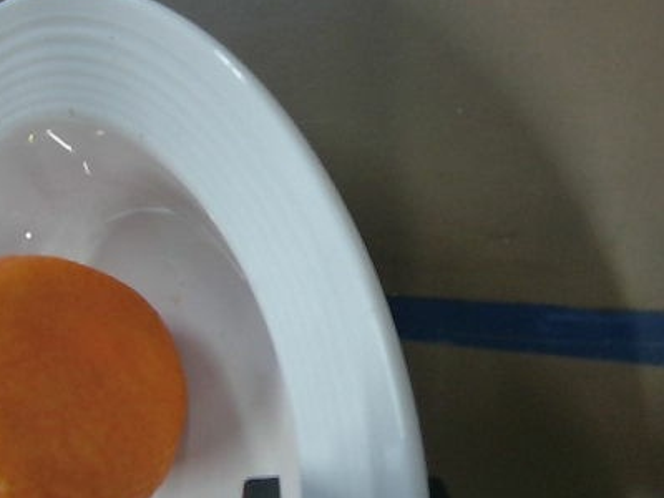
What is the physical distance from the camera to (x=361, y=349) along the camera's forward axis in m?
0.115

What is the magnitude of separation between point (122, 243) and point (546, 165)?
0.362 ft

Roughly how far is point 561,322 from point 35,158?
12.6cm

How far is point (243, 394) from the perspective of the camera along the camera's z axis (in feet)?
0.594

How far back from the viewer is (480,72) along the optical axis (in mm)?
154

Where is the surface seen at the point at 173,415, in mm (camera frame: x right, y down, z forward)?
(-37, 39, 177)

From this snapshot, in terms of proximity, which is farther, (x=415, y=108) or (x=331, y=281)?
(x=415, y=108)

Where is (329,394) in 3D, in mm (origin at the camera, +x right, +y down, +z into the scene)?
(0, 22, 119)

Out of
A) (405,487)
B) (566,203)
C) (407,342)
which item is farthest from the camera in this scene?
(407,342)

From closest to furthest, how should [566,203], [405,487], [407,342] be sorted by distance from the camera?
[405,487] < [566,203] < [407,342]

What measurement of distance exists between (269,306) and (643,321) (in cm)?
6.7

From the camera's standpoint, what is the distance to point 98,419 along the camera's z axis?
0.512ft

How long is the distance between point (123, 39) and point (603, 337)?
110 mm

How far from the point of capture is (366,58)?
16.8 cm

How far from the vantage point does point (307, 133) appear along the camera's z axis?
178mm

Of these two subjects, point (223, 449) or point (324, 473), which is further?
point (223, 449)

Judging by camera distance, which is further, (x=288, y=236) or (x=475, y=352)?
(x=475, y=352)

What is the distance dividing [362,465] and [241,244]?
0.133ft

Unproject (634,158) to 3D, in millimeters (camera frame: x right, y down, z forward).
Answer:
(53, -16, 140)

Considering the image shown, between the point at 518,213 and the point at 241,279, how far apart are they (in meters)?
0.064

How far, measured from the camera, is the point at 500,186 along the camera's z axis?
0.502ft

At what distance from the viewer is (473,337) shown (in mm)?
158

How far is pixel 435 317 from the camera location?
0.163 m
